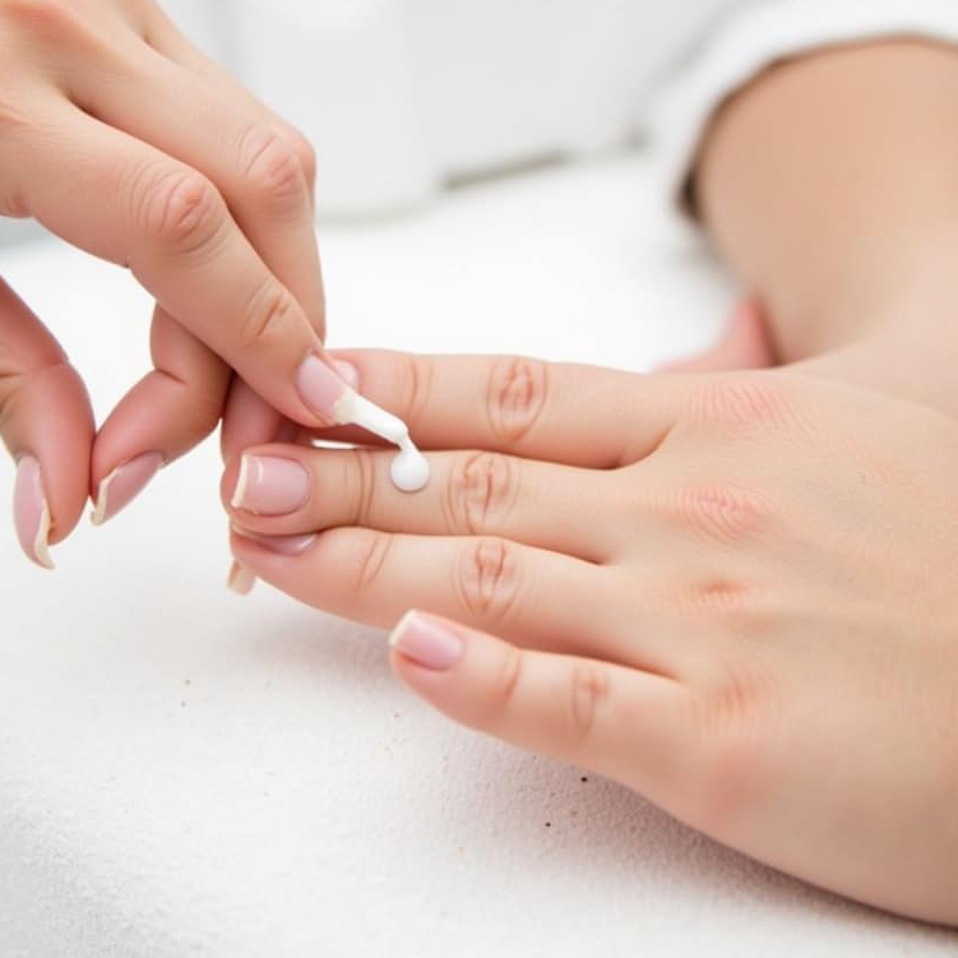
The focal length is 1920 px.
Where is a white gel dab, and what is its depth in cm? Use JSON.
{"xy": [390, 430], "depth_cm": 30.1}
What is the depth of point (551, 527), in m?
0.294
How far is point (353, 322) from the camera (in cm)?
39.3
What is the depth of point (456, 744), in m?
0.280
